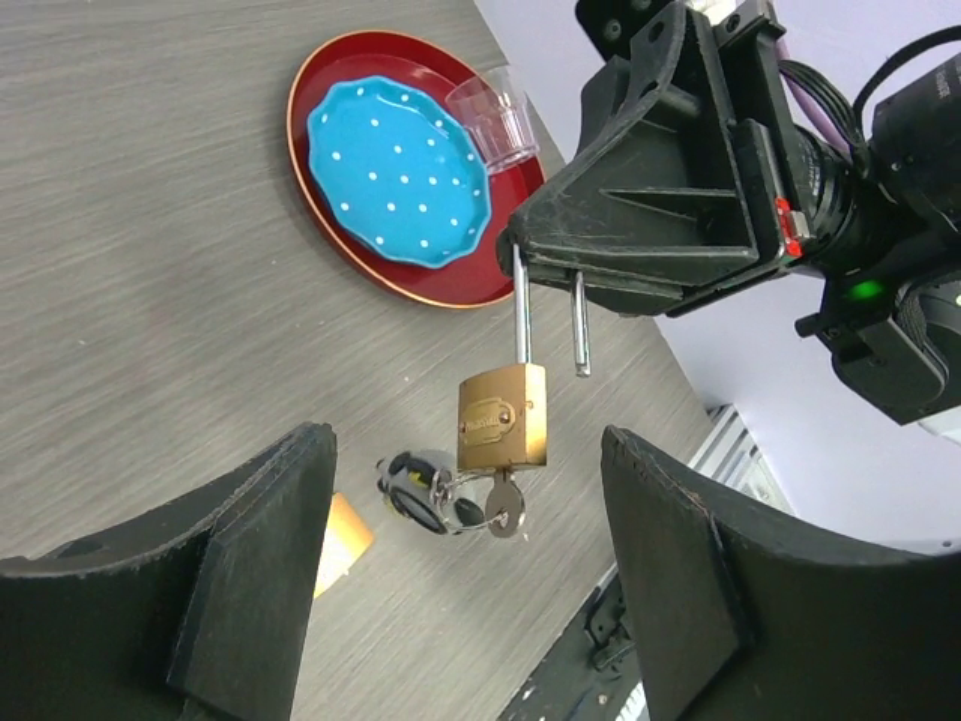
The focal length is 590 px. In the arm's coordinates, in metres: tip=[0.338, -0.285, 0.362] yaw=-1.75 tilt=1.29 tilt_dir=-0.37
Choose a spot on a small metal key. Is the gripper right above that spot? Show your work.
Small metal key: pixel (506, 512)
Going straight down, the gripper lands at: (454, 440)
Gap right in the picture ≈ 0.014 m
Gap up in the picture ≈ -0.018 m
Picture right, in the arm's axes = (cos(yaw), sin(yaw)) = (cos(-1.75), sin(-1.75)) = (-0.178, -0.984)
Picture up, in the arm's axes = (-sin(yaw), cos(yaw)) = (0.984, -0.178)
Move = gap right × picture right + gap up × picture up = 0.014 × (-0.178, -0.984) + (-0.018) × (0.984, -0.178) = (-0.020, -0.011) m
Target = tip + move = (0.338, -0.285) + (-0.020, -0.011) = (0.318, -0.296) m
Distance to move = √((-0.020)² + (-0.011)²) = 0.023 m
Lined up (within 0.02 m)? 0.023 ≥ 0.02, so no
